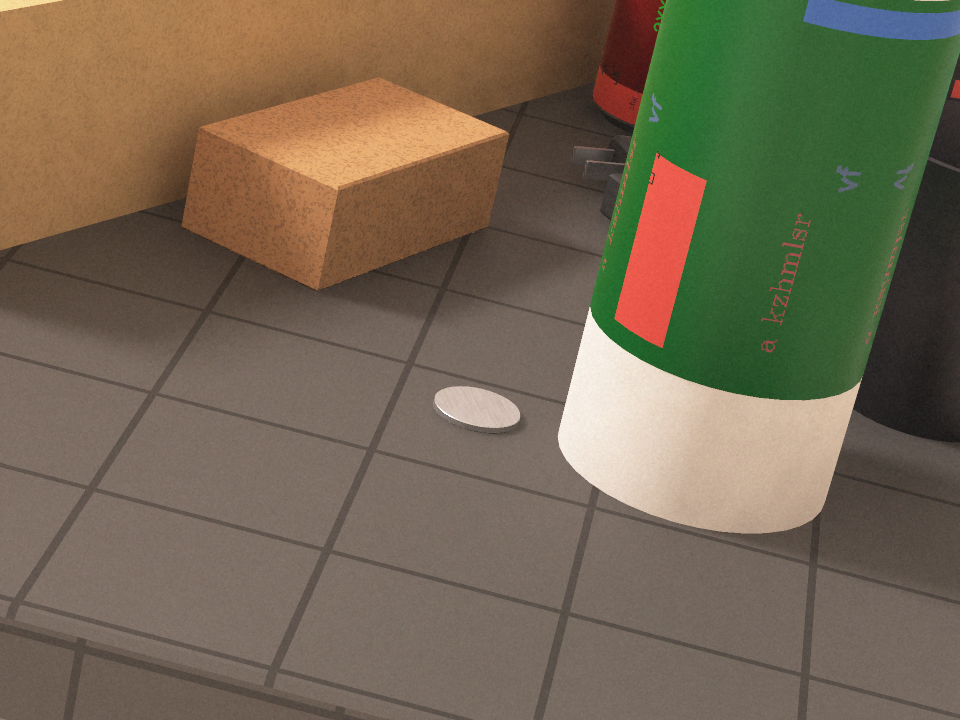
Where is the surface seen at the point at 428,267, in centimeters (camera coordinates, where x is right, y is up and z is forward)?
(-1.6, 2.9, 84.1)

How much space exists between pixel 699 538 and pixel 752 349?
0.053 m

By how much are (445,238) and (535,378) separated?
9.2 centimetres

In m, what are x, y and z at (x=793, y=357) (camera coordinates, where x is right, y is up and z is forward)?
(0.081, 0.001, 0.699)

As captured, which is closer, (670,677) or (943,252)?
(670,677)

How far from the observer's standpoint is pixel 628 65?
0.988 m

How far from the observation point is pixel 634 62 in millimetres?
986

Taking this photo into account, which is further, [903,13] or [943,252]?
[943,252]

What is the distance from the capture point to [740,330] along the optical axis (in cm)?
69.5

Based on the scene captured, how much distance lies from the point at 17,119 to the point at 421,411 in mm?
142

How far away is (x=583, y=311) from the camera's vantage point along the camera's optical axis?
0.836 metres

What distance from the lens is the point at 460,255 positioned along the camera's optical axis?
856 millimetres

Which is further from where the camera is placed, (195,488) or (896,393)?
(896,393)

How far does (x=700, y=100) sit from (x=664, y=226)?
0.115 feet

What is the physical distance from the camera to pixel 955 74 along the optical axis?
0.826 meters

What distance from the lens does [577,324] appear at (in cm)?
82.5

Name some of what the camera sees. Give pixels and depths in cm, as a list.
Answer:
- box [343,181]: 79.7 cm

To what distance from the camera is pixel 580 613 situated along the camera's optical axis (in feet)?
2.173
